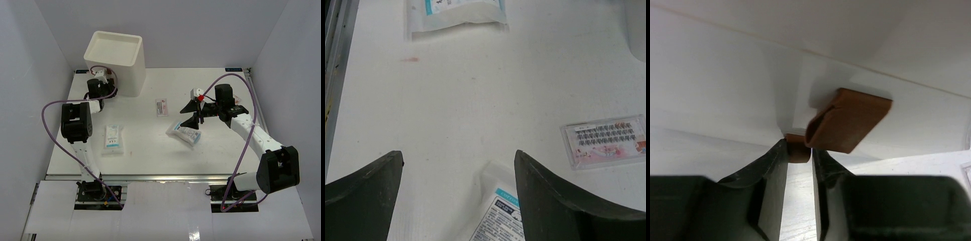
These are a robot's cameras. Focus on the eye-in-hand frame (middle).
The lash packet located at (610,140) lies to the gripper's right.
The lash packet located at (610,140) has a depth from the camera of 0.37 m.
